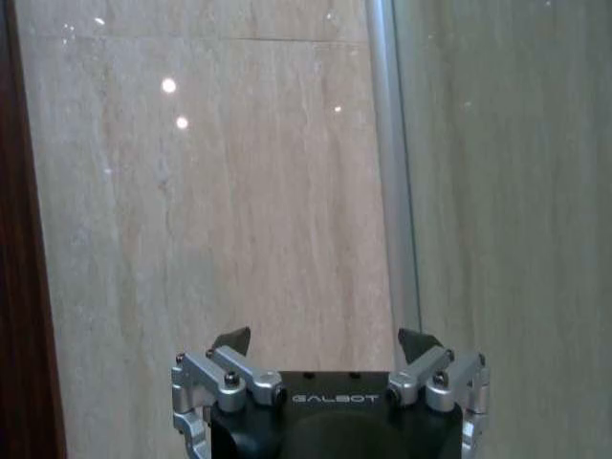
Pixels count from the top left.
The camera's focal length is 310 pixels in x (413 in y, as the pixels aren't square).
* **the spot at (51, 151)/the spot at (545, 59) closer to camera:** the spot at (51, 151)
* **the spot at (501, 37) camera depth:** 0.626 m
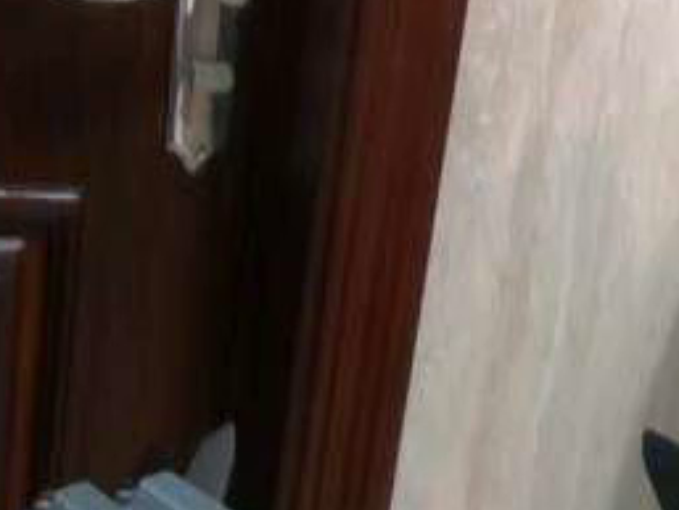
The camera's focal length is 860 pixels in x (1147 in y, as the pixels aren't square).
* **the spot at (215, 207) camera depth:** 0.610 m
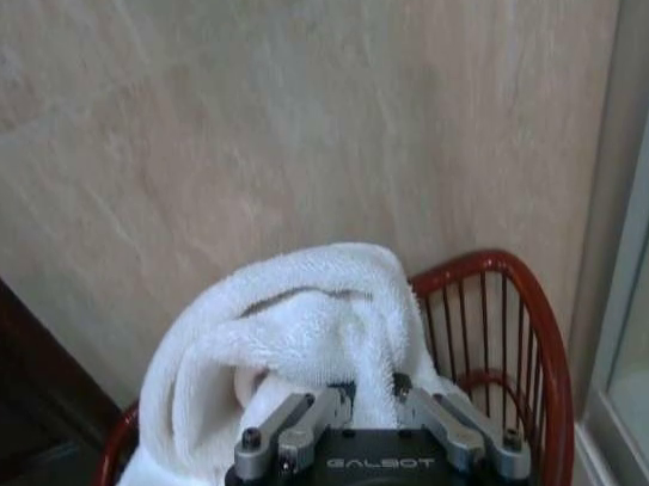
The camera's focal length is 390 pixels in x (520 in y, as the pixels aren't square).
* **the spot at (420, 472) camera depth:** 0.119 m
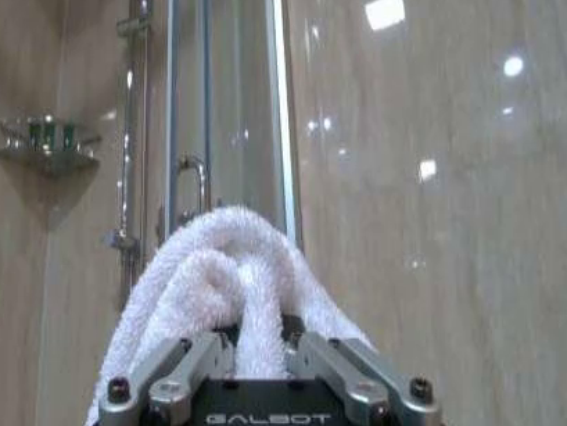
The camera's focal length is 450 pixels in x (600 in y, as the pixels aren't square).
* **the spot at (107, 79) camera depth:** 1.451 m
